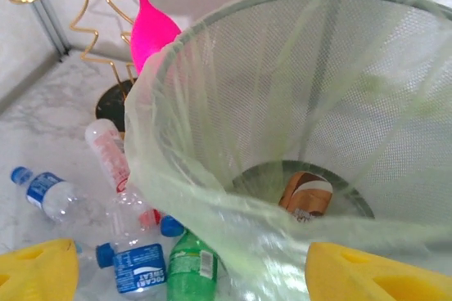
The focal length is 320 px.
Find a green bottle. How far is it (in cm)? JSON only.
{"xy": [188, 279], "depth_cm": 37.0}
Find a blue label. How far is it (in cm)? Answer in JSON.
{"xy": [133, 266], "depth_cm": 37.9}
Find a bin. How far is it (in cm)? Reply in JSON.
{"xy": [354, 74], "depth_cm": 34.9}
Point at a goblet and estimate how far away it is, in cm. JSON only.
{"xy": [147, 25], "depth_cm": 40.1}
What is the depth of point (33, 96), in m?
0.721
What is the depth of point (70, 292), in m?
0.090
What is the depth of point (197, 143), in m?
0.348
